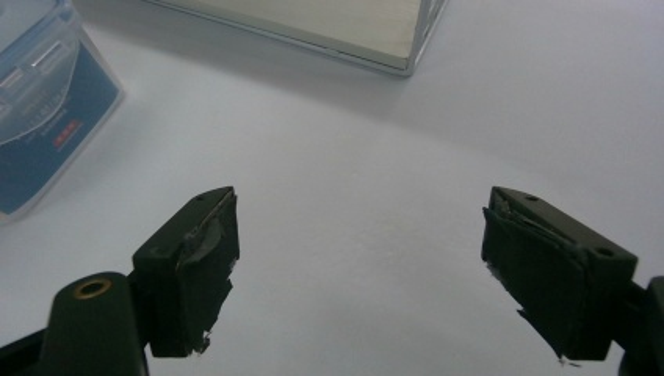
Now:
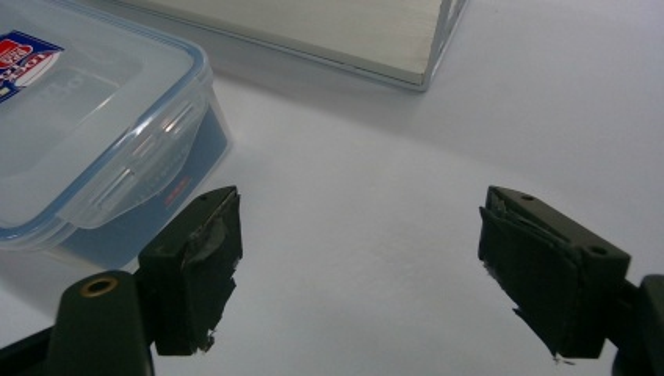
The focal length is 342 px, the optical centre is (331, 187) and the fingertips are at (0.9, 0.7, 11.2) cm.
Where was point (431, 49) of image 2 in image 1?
[415, 32]
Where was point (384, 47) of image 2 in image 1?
[367, 31]
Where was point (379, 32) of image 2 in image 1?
[363, 15]
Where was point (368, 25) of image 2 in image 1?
[351, 8]
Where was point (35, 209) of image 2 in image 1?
out of view
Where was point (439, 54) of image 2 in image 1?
[424, 38]
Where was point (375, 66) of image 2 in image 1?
[358, 50]
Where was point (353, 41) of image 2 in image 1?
[335, 24]
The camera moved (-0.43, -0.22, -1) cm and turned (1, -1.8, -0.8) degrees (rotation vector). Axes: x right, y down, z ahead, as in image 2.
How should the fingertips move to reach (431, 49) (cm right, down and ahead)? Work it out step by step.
Match in image 1: (415, 32)
Lens distortion: small
Without the rotation = (415, 32) rotated by (-1, 1.8, 0.8) degrees = (428, 39)
Shift in y = 39 − 49 = -10 px
Pixels from centre = 39 − 187 = -148 px
Depth = (focal length × move down − pixels from centre × move ahead) ÷ shift = (342 × (-0.22) − (-148) × (-1)) ÷ (-10) = (-75.24 − 148) ÷ (-10) = -223.24 ÷ (-10) = 22.3 cm
Right of the camera = (x − centre x) × depth ÷ focal length = (431 − 331) × 22.3 ÷ 342 = 6.5 cm
Down from the camera = (y − centre y) × depth ÷ focal length = (49 − 187) × 22.3 ÷ 342 = -9.0 cm
From the fingertips = (right, down, depth) − fingertips = (6.5, -9.0, 22.3) − (0.9, 0.7, 11.2) = (5.6, -9.7, 11.1) cm
If I closed now, would that point be between the fingertips? no
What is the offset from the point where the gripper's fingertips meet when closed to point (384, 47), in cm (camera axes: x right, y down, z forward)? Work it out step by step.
Match in image 1: (367, 31)
Lens distortion: small
Without the rotation = (367, 31) rotated by (-1, 1.8, 0.8) degrees = (380, 38)
Shift in y = 38 − 47 = -9 px, too small to triangulate
Depth ≈ 24.8 cm
Right of the camera = (x − centre x) × depth ÷ focal length = (384 − 331) × 24.8 ÷ 342 = 3.8 cm
Down from the camera = (y − centre y) × depth ÷ focal length = (47 − 187) × 24.8 ÷ 342 = -10.2 cm
From the fingertips = (right, down, depth) − fingertips = (3.8, -10.2, 24.8) − (0.9, 0.7, 11.2) = (2.9, -10.9, 13.6) cm
If I closed now, would that point be between the fingertips? no
